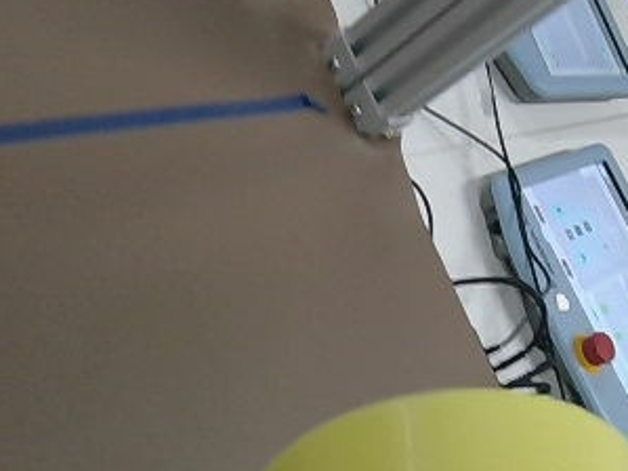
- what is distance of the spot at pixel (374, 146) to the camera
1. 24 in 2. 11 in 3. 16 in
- 1.
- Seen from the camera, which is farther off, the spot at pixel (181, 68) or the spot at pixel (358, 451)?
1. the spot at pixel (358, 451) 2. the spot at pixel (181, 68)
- 2.
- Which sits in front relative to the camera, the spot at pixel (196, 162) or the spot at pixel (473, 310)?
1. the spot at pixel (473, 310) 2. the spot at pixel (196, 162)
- 2.
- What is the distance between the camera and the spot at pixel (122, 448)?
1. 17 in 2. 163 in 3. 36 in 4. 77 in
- 1.
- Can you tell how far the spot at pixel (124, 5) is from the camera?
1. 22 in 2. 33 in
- 1.
